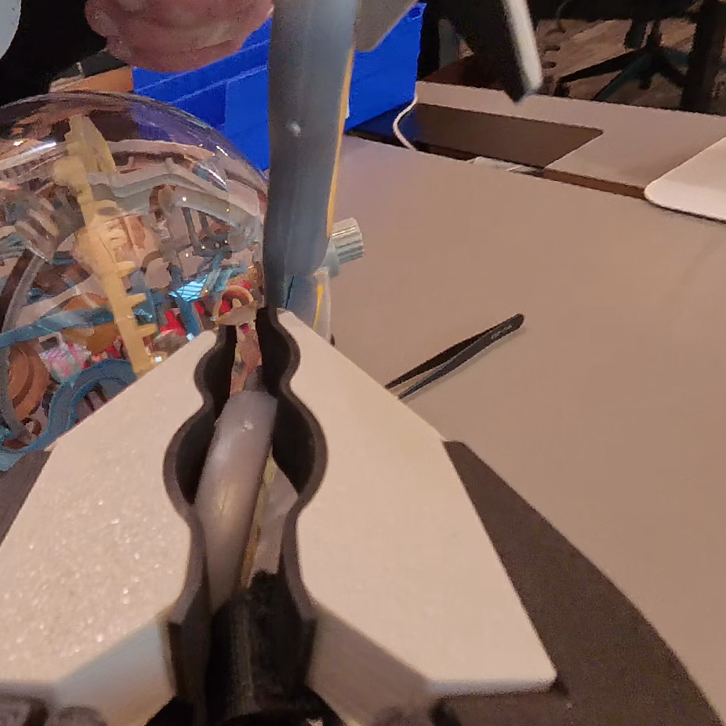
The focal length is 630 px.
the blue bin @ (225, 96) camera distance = 24.9 inches.
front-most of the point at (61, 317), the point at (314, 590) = The point at (314, 590).
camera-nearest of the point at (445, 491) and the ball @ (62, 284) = The point at (445, 491).
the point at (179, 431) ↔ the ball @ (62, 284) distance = 4.9 inches.
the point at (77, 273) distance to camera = 7.6 inches.
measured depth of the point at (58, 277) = 7.5 inches.
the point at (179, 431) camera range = 3.7 inches.
